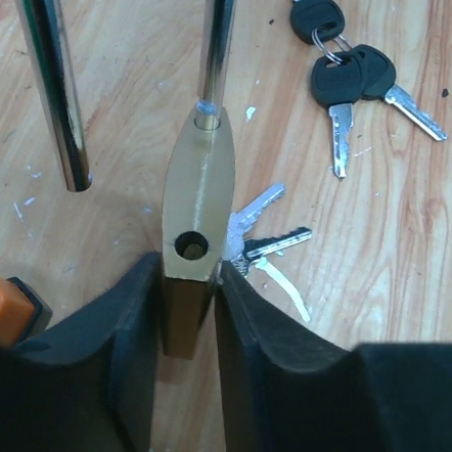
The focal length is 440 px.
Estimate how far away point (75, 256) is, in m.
0.164
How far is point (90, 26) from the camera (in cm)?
19.8
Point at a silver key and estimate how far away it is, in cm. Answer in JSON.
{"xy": [399, 98], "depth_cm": 18.7}
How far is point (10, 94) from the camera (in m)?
0.186
